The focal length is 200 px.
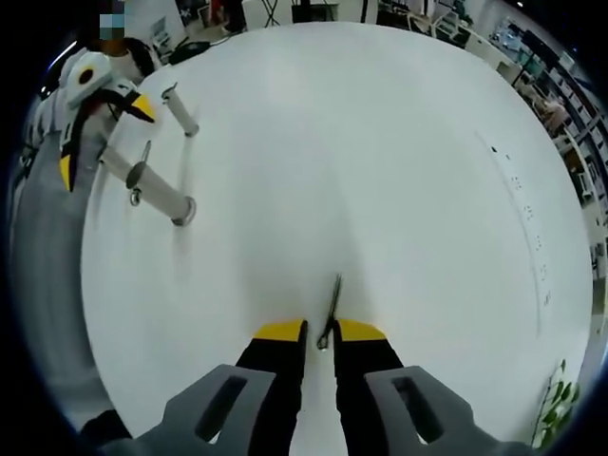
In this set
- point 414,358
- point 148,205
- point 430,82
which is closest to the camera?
point 414,358

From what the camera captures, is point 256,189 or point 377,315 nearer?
point 377,315

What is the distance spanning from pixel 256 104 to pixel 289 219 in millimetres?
143

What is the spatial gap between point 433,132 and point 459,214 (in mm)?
97

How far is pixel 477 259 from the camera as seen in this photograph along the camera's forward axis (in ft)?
0.440

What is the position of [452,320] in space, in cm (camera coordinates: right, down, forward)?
(11.0, 7.0, 12.1)

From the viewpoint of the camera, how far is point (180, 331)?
118 mm

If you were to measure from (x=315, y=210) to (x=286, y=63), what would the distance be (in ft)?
0.793

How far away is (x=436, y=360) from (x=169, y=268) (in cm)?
22.7

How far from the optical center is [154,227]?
0.142m

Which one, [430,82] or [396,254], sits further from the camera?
[430,82]

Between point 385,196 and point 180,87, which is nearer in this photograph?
point 385,196

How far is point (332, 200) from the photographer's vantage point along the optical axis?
0.485 ft

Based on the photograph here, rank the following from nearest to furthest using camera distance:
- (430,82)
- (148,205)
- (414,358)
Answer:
1. (414,358)
2. (148,205)
3. (430,82)

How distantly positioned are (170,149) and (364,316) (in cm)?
24.8

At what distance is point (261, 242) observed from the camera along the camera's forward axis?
0.139 meters

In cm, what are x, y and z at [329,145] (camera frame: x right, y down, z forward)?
(1.3, -7.5, 16.3)

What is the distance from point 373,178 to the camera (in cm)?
15.4

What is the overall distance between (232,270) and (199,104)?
0.220m

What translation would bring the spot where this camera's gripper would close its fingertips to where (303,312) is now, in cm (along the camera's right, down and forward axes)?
(-1.1, -0.9, 0.0)

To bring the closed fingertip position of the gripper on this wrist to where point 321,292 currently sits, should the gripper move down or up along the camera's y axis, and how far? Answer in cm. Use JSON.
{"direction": "up", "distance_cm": 2.2}

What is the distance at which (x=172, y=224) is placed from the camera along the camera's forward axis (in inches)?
5.63

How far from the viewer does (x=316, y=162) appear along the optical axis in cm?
15.8

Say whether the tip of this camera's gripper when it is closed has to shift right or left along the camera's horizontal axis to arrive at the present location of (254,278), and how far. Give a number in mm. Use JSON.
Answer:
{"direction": "left", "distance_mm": 45}

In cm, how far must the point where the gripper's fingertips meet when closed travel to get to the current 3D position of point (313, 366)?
3.1

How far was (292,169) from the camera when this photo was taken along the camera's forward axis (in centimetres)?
15.6

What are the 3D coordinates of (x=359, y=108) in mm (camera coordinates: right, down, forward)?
(47, -129, 179)
